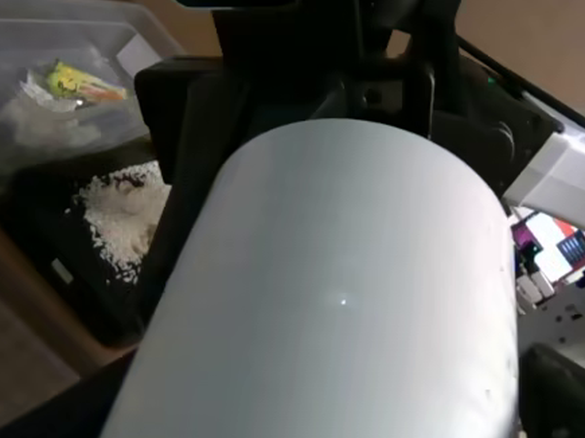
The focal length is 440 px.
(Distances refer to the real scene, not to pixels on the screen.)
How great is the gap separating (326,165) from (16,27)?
496 mm

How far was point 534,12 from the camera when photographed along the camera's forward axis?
28.29 inches

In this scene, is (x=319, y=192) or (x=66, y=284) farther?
(x=66, y=284)

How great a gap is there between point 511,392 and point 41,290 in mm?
402

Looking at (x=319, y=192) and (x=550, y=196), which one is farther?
(x=550, y=196)

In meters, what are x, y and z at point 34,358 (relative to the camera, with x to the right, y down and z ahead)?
(-0.195, 0.106, 0.356)

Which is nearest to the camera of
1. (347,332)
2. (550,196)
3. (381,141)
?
(347,332)

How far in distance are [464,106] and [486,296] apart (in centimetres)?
15.5

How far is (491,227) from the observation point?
0.263ft

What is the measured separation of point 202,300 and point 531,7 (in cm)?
87.1

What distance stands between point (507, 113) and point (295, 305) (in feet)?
0.64

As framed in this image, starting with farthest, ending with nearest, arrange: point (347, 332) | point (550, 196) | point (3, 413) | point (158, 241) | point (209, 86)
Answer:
1. point (3, 413)
2. point (550, 196)
3. point (209, 86)
4. point (158, 241)
5. point (347, 332)

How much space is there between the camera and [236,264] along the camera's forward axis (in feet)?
0.22

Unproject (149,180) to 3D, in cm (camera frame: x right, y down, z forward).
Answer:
(-17.9, -4.9, 57.9)

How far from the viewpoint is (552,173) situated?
0.754ft

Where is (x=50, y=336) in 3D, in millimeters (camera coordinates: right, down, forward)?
(-193, 94, 374)

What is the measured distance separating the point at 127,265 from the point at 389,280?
453mm

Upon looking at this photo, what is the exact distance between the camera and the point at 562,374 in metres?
0.07

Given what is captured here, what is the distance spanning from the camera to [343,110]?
5.11 inches

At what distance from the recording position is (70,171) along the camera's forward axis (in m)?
0.48

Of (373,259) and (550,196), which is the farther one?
(550,196)

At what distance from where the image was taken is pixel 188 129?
0.12m

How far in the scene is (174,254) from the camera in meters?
0.10
